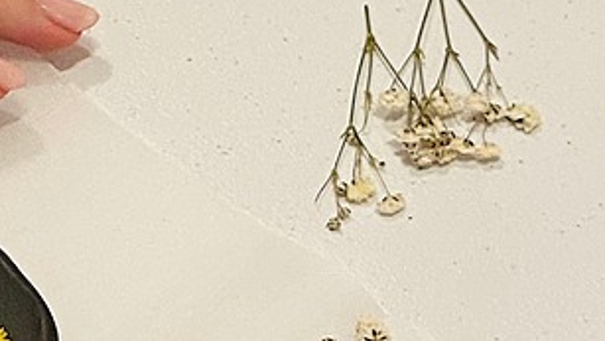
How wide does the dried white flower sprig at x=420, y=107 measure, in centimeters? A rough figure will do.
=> About 5 cm.
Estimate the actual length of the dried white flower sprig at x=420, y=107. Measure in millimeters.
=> About 69 mm.
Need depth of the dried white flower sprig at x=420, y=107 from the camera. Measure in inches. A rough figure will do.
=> About 30 in.
